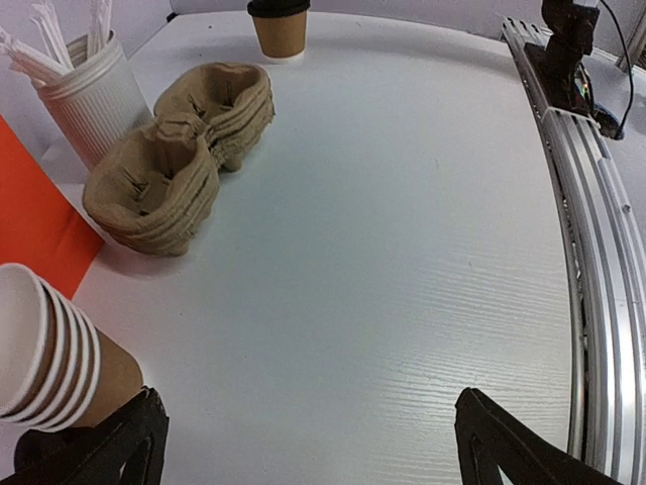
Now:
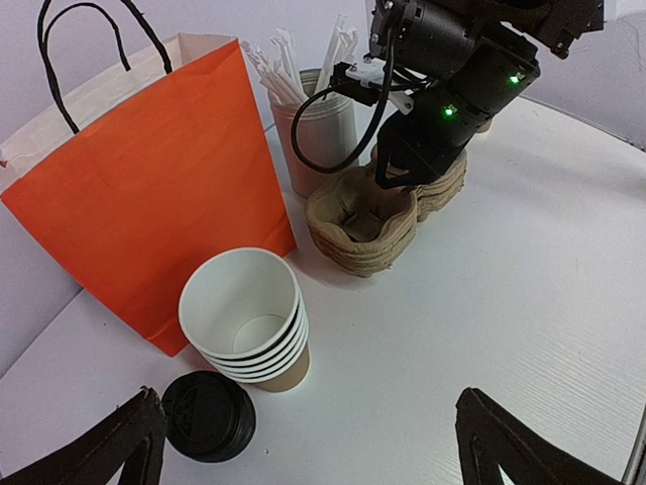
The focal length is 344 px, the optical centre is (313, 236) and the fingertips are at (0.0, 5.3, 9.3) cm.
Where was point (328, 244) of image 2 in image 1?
[112, 230]
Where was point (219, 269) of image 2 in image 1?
out of view
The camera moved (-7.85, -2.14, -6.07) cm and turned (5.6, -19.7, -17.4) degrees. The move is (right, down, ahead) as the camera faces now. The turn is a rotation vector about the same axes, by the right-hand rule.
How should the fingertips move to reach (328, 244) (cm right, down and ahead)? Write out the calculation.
In image 1: (112, 230)
Lens distortion: too large to triangulate
Depth by eye ~ 33.6 cm
Right of the camera = (x - centre x) * depth / focal length = (328 - 313) * 33.6 / 344 = 1.5 cm
Down from the camera = (y - centre y) * depth / focal length = (244 - 236) * 33.6 / 344 = 0.8 cm
From the fingertips = (right, down, depth) - fingertips = (1.5, 0.8, 33.6) - (0.0, 5.3, 9.3) = (1.5, -4.5, 24.3) cm
Between the fingers? no
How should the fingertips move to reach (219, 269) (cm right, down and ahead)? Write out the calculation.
In image 1: out of view, so can't triangulate
Depth by eye ~ 26.3 cm
Right of the camera ~ -7.4 cm
Down from the camera ~ 2.6 cm
From the fingertips = (right, down, depth) - fingertips = (-7.4, 2.6, 26.3) - (0.0, 5.3, 9.3) = (-7.4, -2.7, 17.0) cm
Between the fingers? no
